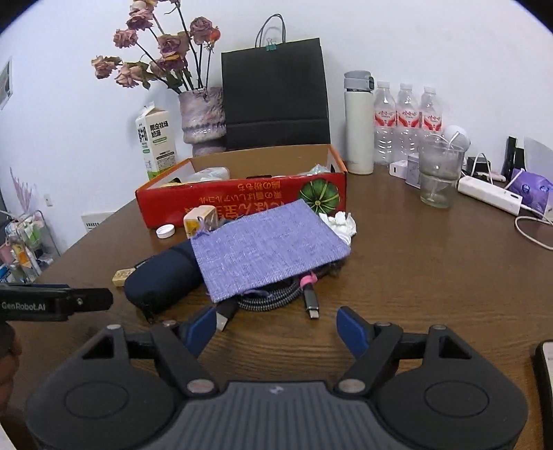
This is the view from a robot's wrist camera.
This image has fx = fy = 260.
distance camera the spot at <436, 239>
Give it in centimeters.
29.3cm

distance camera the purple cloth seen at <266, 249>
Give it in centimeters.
24.6cm

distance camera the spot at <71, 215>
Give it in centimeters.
108.6cm

